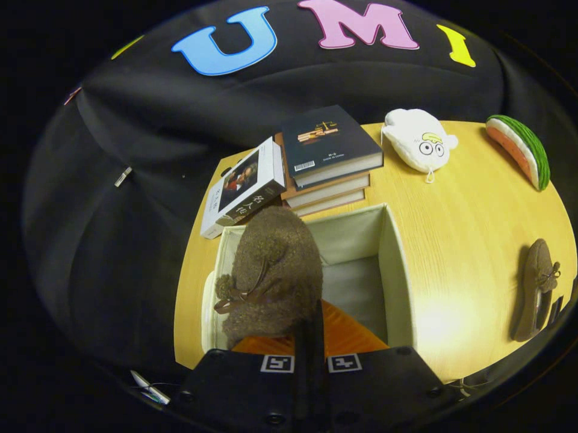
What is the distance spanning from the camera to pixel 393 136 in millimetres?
348

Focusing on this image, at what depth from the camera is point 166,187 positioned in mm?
784

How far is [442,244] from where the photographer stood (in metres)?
0.27

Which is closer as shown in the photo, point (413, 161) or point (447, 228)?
point (447, 228)

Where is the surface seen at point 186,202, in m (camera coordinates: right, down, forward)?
(-0.496, -0.078, 0.861)

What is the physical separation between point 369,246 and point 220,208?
0.34m

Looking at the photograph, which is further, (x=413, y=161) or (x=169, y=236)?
(x=169, y=236)

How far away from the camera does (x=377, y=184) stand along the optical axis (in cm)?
40.2

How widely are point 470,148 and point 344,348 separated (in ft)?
2.08

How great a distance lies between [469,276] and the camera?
217mm

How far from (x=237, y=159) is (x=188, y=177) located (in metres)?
0.29

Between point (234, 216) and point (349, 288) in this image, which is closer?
point (349, 288)

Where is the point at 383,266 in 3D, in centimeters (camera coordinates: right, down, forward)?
(13.5, 8.3, 25.4)

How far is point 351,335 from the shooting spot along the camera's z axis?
8.3 centimetres

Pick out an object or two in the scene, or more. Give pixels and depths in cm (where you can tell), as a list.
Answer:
- white plush toy (416, 144): 32.2 cm
- table (462, 241): 25.7 cm
- open storage box (395, 264)
- fuzzy brown shoe (276, 270)
- watermelon-slice cushion (520, 151)

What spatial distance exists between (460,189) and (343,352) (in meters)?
0.45

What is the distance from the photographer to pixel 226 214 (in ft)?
1.38

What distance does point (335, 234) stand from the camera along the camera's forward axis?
23.3 cm
